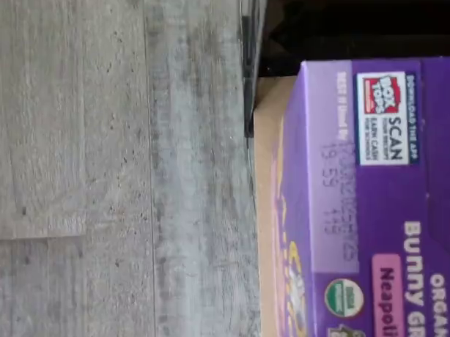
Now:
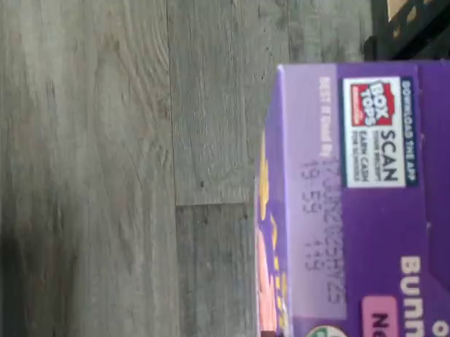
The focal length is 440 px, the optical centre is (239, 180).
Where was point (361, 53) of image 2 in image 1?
[239, 40]
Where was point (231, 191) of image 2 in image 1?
[62, 221]
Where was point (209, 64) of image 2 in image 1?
[39, 53]
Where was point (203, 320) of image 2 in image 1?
out of view
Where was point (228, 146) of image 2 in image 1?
[60, 161]
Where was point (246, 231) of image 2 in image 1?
[81, 274]
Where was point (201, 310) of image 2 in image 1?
out of view
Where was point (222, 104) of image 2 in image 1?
[54, 105]
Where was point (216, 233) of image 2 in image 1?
[40, 276]
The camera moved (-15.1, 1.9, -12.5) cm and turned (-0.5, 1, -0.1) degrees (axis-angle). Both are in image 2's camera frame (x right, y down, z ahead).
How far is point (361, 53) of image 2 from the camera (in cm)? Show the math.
Match in image 1: (239, 40)
Lens distortion: small
Without the rotation = (239, 40) rotated by (0.5, -1, 0.1) degrees = (232, 36)
Shift in x = 232 − 361 = -129 px
Pixels from centre = 232 − 239 = -7 px
Depth = (focal length × move right − pixels from centre × move ahead) ÷ shift = (440 × (-15.1) − (-7) × (-12.5)) ÷ (-129) = (-6644 − 87.5) ÷ (-129) = -6731.5 ÷ (-129) = 52.2 cm
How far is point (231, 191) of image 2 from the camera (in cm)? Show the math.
Match in image 1: (62, 221)
Lens distortion: small
Without the rotation = (62, 221) rotated by (0.5, -1, 0.1) degrees = (53, 217)
Shift in x = 53 − 231 = -178 px
Pixels from centre = 53 − 239 = -186 px
Depth = (focal length × move right − pixels from centre × move ahead) ÷ shift = (440 × (-15.1) − (-186) × (-12.5)) ÷ (-178) = (-6644 − 2325) ÷ (-178) = -8969 ÷ (-178) = 50.4 cm
